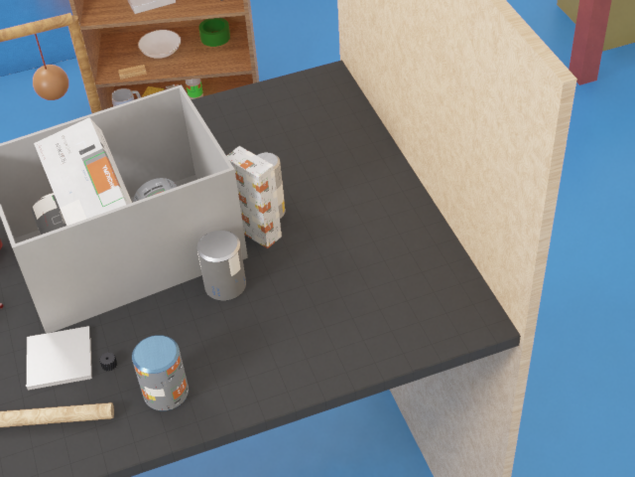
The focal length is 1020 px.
- How much distance lies between the ball at (51,82) and the box at (257,197), point to point?
A) 0.5 m
B) 0.9 m
- A) 0.5 m
- Tell me how wide the tile at (59,358) is.
A) 0.1 m
B) 0.2 m
- A) 0.1 m
- What's the depth of the box at (257,197) in this frame?
A) 1.8 m
B) 1.0 m
- A) 1.8 m
- Planning a pinch grasp: is the can at (221,264) narrower than the 0.056 m finger gap?
A) Yes
B) No
- B) No
